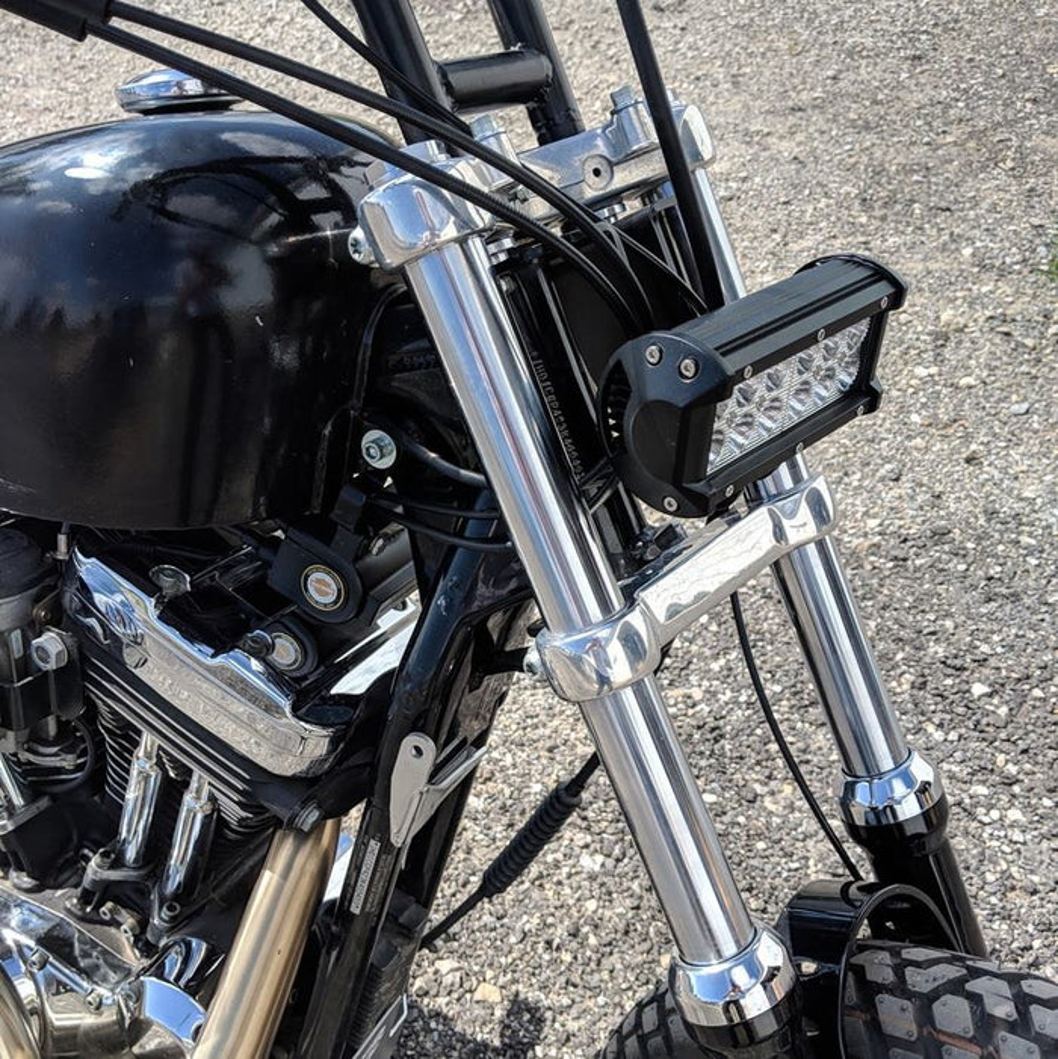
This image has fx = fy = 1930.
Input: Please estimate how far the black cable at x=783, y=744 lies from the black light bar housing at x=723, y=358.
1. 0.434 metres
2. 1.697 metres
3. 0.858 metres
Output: 1
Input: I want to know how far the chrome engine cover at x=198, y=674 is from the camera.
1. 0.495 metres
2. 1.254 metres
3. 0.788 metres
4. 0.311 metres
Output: 2
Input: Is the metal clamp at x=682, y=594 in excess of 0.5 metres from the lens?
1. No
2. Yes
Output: 2
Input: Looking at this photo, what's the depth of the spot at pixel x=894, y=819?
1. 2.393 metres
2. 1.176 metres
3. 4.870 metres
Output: 2
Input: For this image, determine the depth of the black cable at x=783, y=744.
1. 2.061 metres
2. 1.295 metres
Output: 2
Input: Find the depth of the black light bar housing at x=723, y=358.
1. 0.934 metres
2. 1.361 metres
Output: 1
